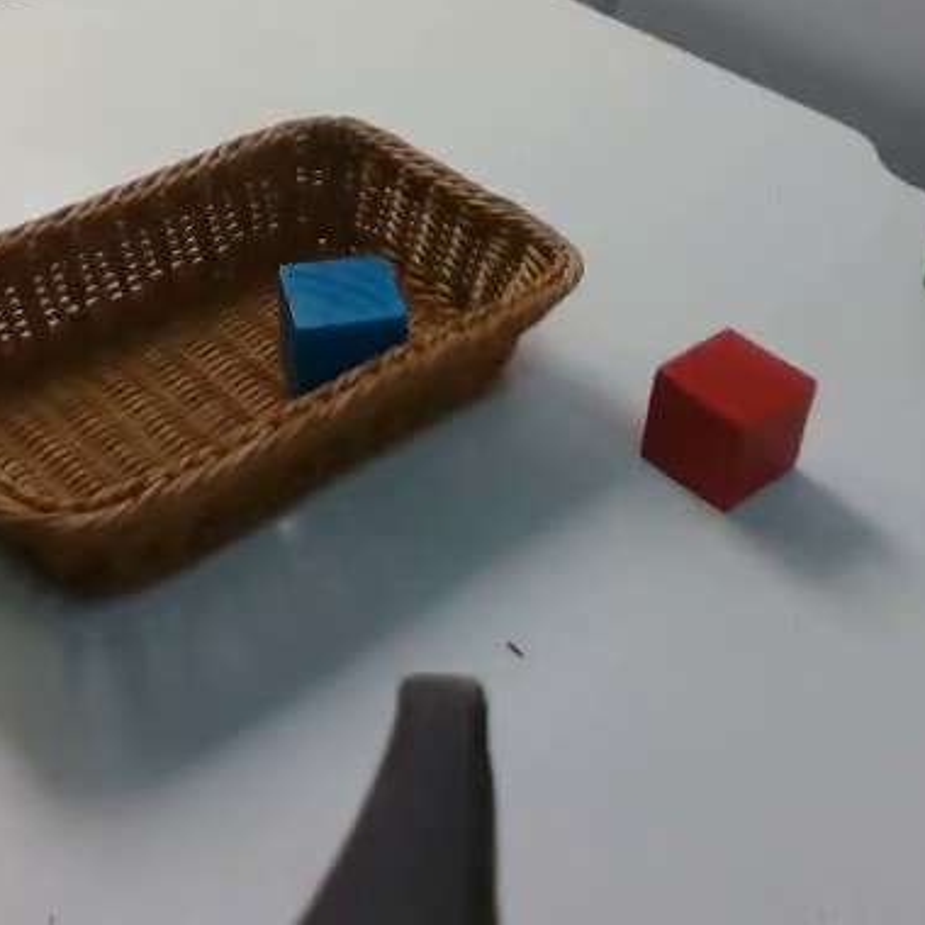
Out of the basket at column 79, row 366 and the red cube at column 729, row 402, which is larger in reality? the basket
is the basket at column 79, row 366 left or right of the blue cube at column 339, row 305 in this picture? left
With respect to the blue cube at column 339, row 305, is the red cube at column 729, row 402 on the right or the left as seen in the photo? right
